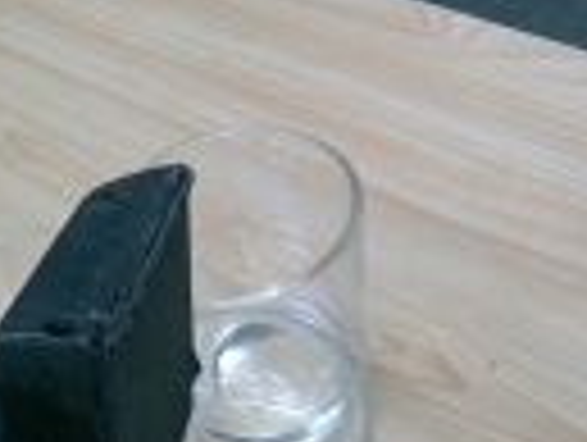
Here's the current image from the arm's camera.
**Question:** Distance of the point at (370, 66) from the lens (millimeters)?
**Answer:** Close to 462 mm.

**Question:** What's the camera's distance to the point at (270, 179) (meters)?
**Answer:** That's 0.302 m.

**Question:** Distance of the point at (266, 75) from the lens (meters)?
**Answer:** Looks like 0.471 m.

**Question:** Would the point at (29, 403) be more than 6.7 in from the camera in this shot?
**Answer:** no

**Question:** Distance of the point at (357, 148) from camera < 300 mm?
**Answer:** no

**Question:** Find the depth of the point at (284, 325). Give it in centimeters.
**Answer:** Estimated at 25.8 cm.

